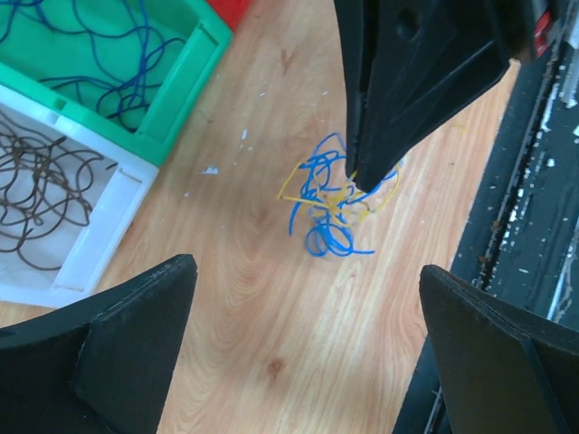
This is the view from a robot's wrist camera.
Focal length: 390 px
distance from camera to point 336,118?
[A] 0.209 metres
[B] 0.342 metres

[B] 0.342 metres

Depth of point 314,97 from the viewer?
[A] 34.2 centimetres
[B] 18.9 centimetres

[A] 34.2 centimetres

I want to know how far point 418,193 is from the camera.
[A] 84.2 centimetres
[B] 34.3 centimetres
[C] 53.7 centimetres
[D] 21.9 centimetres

[B] 34.3 centimetres

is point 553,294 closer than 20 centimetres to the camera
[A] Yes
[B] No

[B] No

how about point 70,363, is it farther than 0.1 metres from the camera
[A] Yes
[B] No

[B] No

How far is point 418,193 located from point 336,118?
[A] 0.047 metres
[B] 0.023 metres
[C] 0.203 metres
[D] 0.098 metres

[D] 0.098 metres

